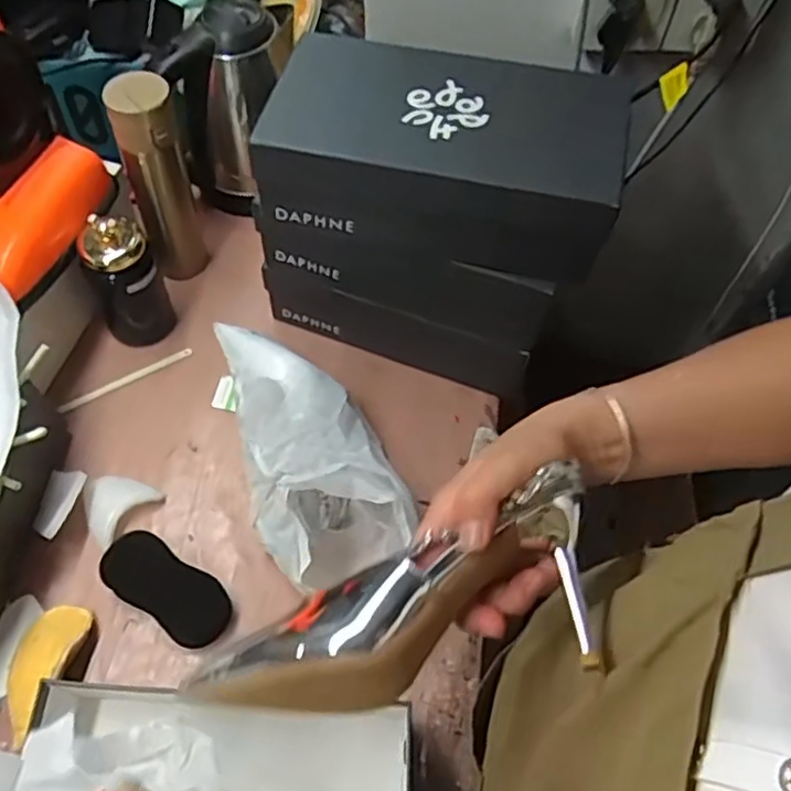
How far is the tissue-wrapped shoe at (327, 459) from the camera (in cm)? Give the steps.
Opposite edges: (216, 324), (350, 576)
Real span across the line of sight ≈ 28.0 cm
Apparent span = sqrt((350 - 216)^2 + (576 - 324)^2) = 285 px
Focal length ≈ 700 px
Depth = focal length * real span / apparent span = 700 * 28.0 / 285 = 68.8 cm
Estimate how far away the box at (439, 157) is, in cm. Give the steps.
Opposite edges: (252, 131), (623, 186)
Real span across the line of sight ≈ 32.7 cm
Apparent span = sqrt((623 - 252)^2 + (186 - 131)^2) = 375 px
Depth = focal length * real span / apparent span = 700 * 32.7 / 375 = 61.0 cm
